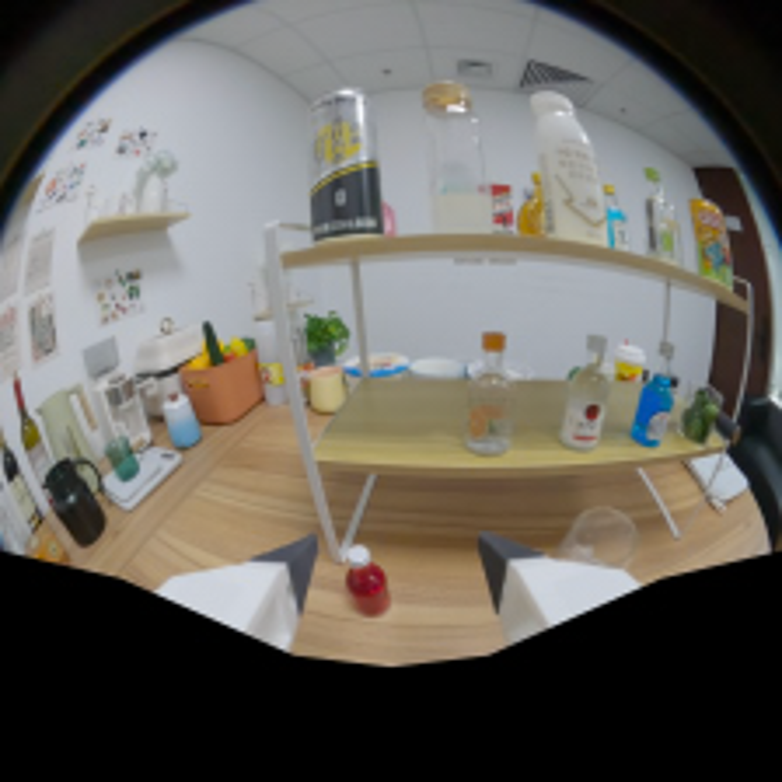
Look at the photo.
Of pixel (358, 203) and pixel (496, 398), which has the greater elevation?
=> pixel (358, 203)
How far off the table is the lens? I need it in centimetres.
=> 30.3
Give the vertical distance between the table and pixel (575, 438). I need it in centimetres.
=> 17.2
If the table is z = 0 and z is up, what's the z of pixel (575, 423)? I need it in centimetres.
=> 18.6
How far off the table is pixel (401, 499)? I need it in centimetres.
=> 0.0
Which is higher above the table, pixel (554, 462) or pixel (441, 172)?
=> pixel (441, 172)
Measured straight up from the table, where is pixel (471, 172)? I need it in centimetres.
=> 37.7
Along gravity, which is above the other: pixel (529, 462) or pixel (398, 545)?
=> pixel (529, 462)
